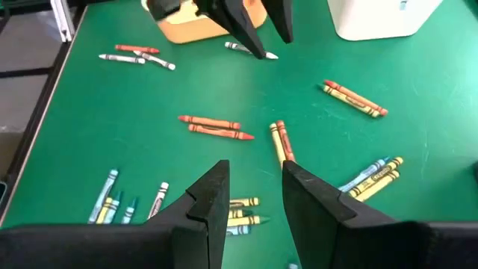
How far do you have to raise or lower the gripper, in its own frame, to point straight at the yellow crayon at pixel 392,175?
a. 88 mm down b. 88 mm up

a

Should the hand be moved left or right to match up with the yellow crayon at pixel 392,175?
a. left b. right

b

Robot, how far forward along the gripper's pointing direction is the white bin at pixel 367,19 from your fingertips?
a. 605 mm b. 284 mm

b

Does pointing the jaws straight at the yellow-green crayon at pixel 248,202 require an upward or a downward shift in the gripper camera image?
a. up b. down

b

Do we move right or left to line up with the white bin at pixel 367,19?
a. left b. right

b

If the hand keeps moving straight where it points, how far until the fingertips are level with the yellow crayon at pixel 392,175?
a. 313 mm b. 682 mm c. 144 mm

c

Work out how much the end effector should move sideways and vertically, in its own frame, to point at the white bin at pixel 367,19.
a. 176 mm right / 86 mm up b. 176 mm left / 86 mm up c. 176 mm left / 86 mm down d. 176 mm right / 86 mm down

a

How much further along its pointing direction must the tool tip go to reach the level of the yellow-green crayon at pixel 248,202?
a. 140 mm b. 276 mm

a

